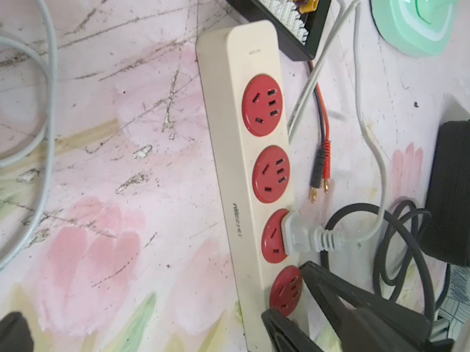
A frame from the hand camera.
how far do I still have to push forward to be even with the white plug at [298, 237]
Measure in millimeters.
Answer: about 124 millimeters
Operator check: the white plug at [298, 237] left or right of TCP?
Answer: right
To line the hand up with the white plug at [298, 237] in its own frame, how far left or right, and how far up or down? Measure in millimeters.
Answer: right 81 millimeters, down 78 millimeters
